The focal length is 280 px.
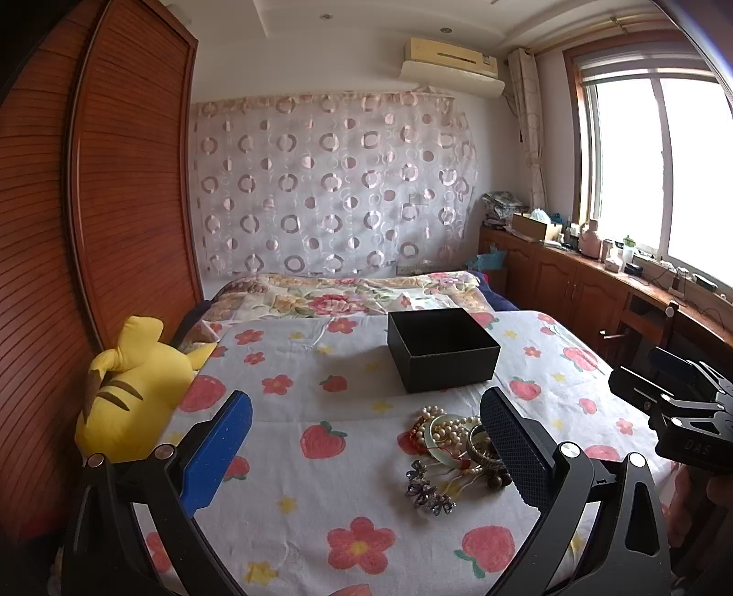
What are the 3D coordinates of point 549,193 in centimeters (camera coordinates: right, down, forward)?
(148.2, -95.8, 177.4)

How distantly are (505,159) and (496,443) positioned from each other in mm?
2658

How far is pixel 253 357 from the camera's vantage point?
416mm

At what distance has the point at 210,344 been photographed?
29.06 inches

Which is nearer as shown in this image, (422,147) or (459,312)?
(459,312)

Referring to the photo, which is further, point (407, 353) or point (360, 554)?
point (407, 353)

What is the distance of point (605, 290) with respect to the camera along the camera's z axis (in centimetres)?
105.2

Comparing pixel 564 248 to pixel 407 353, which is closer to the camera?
pixel 407 353

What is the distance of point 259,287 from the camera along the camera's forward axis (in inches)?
52.02

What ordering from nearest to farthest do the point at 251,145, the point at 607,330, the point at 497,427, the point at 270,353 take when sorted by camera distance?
the point at 497,427 → the point at 270,353 → the point at 607,330 → the point at 251,145

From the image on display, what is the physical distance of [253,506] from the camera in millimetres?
194

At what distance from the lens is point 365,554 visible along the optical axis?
16.0cm

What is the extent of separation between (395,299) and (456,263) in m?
1.302

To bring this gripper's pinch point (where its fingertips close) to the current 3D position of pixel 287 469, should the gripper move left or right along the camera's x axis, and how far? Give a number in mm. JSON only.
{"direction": "left", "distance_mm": 77}

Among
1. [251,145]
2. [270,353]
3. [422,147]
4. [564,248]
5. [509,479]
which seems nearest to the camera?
[509,479]

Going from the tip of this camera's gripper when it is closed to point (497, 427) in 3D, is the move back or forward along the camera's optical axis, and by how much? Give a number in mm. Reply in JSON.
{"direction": "back", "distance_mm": 39}

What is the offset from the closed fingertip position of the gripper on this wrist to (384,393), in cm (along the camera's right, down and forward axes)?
(2.3, 6.9, 21.7)

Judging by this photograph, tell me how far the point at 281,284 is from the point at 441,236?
1.422m

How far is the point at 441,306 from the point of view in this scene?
1.241 m

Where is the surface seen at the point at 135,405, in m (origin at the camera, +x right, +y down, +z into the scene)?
(-0.470, 0.190, 0.407)

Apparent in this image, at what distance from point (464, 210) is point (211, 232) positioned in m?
2.079

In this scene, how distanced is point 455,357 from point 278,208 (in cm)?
200.4

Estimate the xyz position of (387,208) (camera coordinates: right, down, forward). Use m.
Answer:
(0.167, -0.810, 2.100)

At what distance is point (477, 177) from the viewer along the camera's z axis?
205.5 centimetres

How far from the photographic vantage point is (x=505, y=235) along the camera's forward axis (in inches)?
75.30

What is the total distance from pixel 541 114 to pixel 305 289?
2272 mm

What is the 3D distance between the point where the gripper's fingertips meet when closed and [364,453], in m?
0.170
